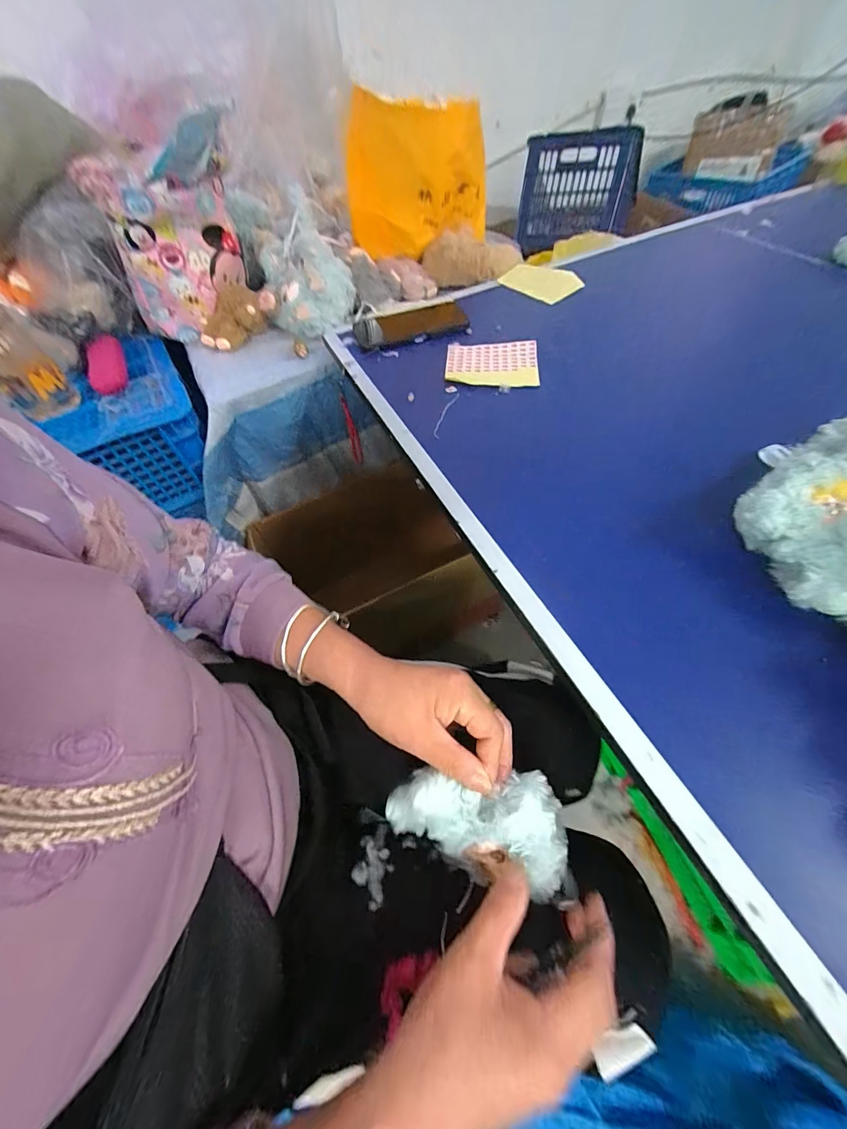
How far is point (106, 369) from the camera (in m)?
0.583
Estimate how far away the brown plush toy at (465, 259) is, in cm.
67.7
